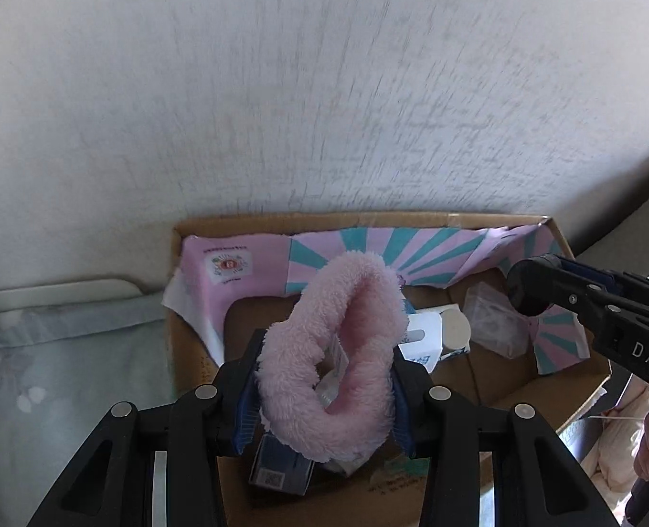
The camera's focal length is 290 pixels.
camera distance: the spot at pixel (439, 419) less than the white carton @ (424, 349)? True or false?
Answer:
True
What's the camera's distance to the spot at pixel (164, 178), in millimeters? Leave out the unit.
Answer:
132
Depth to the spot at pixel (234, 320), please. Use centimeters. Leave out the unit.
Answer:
22.2
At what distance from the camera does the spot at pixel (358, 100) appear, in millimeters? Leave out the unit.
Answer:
113
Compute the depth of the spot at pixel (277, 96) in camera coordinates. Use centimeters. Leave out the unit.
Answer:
10.6
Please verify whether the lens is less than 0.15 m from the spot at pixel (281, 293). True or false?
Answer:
False
